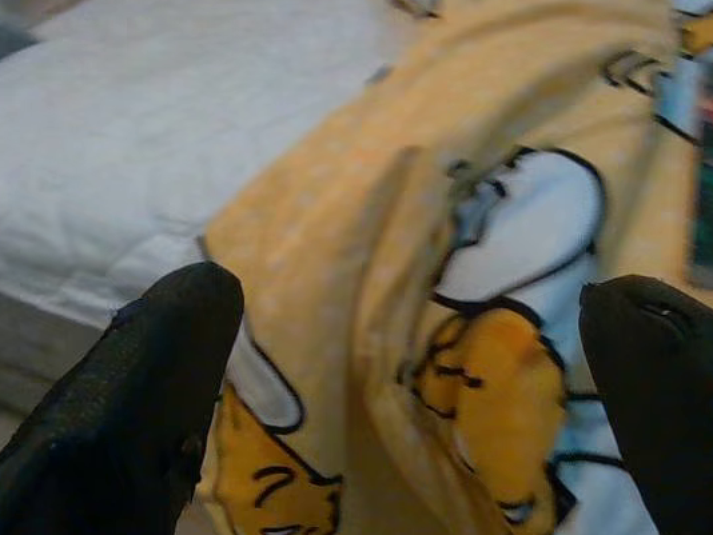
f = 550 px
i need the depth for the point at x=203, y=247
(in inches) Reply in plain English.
The depth of the point at x=203, y=247 is 16.6 inches.

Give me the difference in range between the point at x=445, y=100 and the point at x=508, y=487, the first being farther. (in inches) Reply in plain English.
The distance from the camera to the point at x=445, y=100 minus the distance to the point at x=508, y=487 comes out to 2.8 inches.

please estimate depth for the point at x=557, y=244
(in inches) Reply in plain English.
The point at x=557, y=244 is at a depth of 11.3 inches.

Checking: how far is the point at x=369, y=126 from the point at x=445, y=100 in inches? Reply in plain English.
The straight-line distance between the point at x=369, y=126 and the point at x=445, y=100 is 2.3 inches.

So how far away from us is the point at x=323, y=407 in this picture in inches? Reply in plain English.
The estimated depth of the point at x=323, y=407 from the camera is 14.0 inches.

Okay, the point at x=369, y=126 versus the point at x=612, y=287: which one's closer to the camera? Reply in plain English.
Looking at the point at x=369, y=126 and the point at x=612, y=287, what sits nearer the lens is the point at x=612, y=287.

